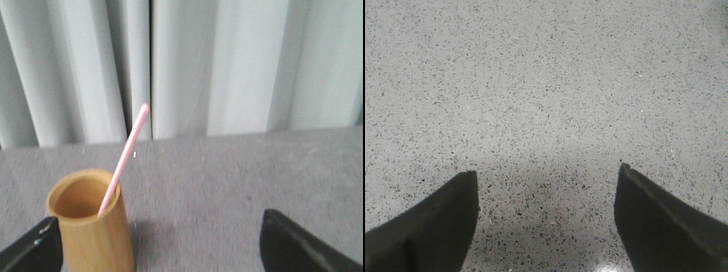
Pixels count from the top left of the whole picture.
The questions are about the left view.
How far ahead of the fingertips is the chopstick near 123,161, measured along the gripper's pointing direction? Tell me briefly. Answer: Approximately 8.5 in.
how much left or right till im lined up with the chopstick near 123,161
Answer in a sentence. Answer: I'd say 1.7 in to the left.
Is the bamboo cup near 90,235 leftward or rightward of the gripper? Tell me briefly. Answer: Left, that's it.
